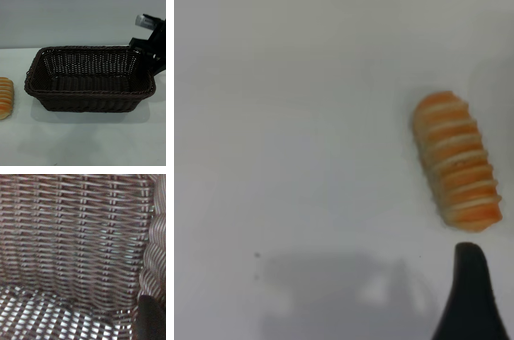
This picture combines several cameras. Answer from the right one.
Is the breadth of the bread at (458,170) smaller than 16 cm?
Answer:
Yes.
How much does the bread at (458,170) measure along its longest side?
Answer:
14.4 cm.
